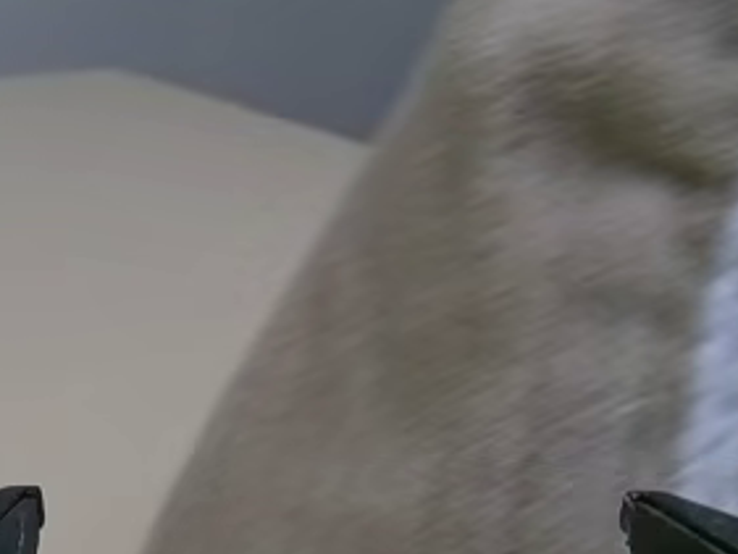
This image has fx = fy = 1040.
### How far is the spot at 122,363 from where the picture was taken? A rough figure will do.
48 centimetres.

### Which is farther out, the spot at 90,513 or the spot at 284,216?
The spot at 284,216.

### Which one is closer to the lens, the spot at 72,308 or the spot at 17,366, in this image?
The spot at 17,366.

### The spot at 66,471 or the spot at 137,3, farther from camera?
The spot at 137,3.

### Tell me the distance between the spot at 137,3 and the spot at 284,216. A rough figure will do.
58 centimetres.

